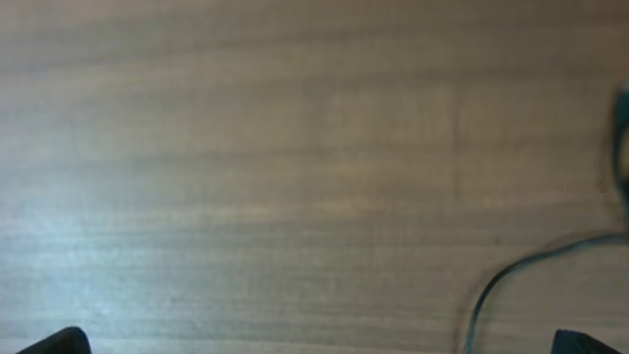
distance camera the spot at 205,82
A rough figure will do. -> 0.40 meters.
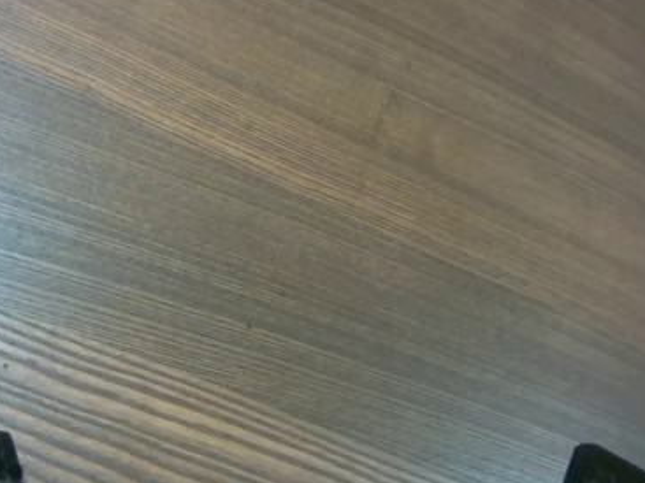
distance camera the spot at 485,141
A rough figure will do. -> 0.40 meters.
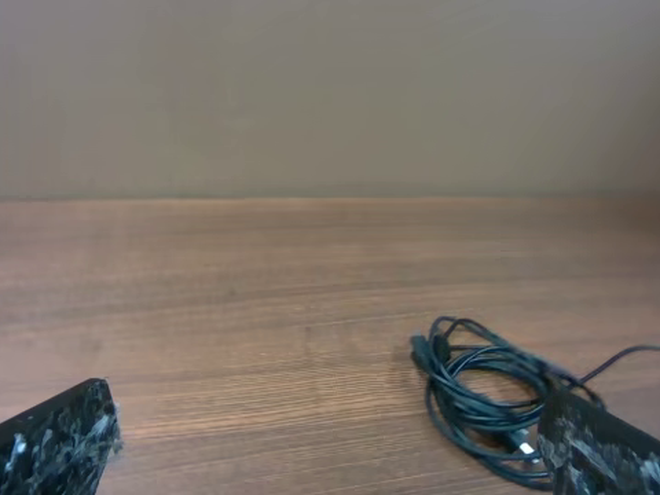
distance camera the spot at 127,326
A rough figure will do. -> 0.37 meters.
